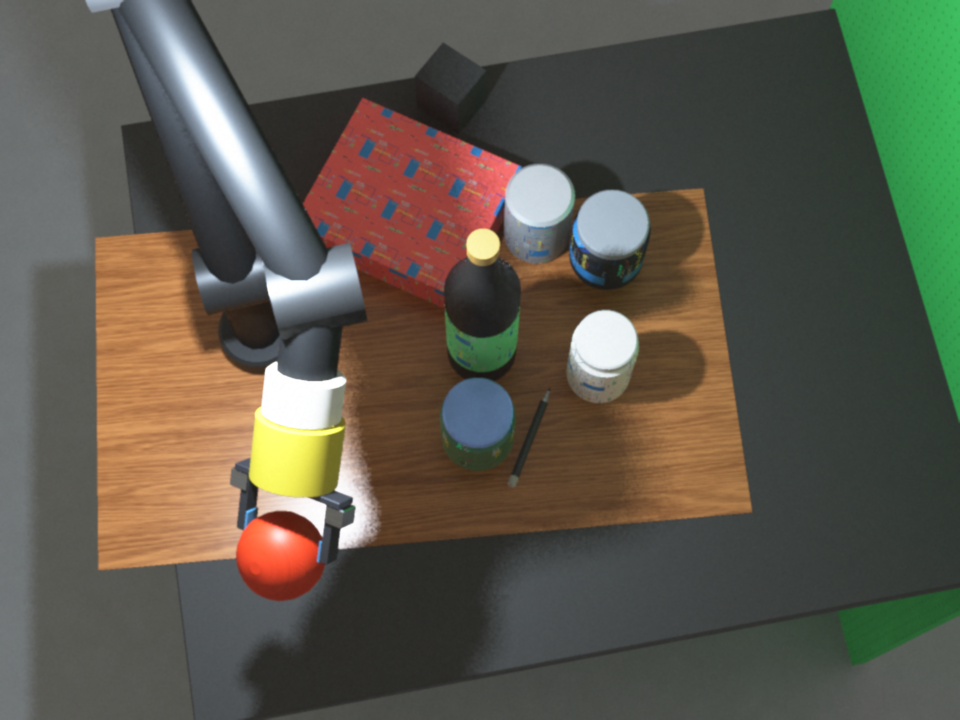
Prompt: Estimate how far from the lens the bottle located at x=482, y=310 is.
Response: 4.7 ft

Prompt: Distance of the box located at x=406, y=198 from camera < 10 ft?
Response: yes

Prompt: Estimate how far the surface at x=378, y=668 lies from the jar located at x=602, y=356 in the physical scene.
Response: 1.3 ft

